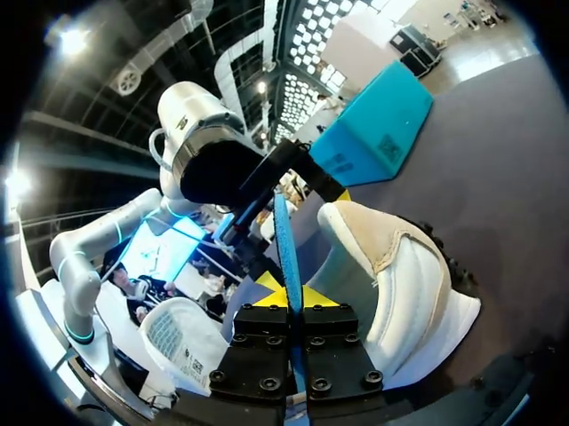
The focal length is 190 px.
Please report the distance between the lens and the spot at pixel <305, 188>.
around 235.0 centimeters
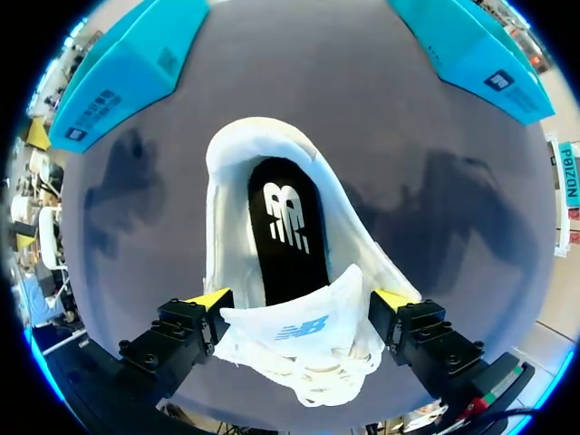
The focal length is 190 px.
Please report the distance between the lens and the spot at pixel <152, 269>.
around 19.8 centimeters
